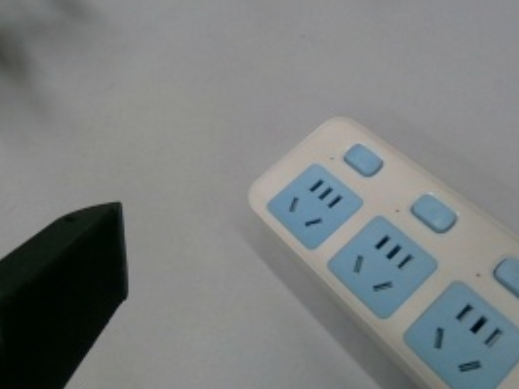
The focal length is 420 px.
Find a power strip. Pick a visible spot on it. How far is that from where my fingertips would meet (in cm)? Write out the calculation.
Where the fingertips would meet: at (314, 209), depth ≈ 11.2 cm
Power strip: at (416, 261), depth ≈ 17.5 cm
Ahead = object depth − fingertip depth = 17.5 − 11.2 = 6.3 cm
Right of the fingertips ≈ 4.8 cm
Down from the fingertips ≈ 2.5 cm
Distance = √(ahead² + right² + down²) = √(6.3² + 4.8² + 2.5²) = 8.3 cm
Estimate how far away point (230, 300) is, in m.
0.216
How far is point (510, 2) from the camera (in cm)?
27.2
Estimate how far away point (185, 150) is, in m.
0.271
